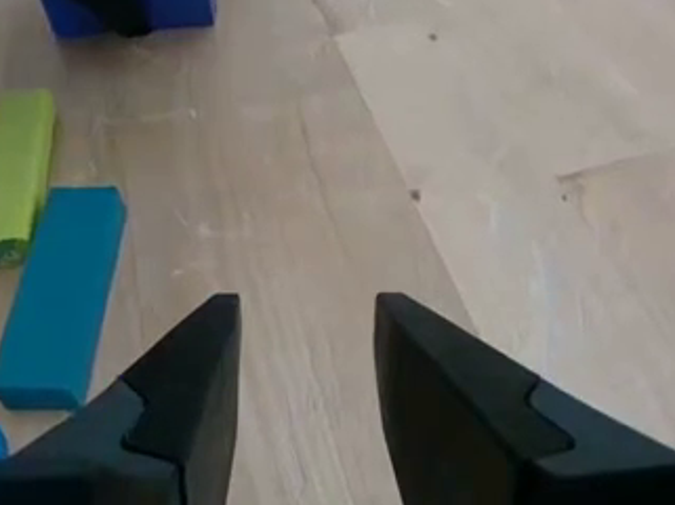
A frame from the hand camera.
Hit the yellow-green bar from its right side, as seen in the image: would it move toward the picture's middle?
no
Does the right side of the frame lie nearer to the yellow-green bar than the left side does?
no
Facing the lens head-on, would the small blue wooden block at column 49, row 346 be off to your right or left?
right
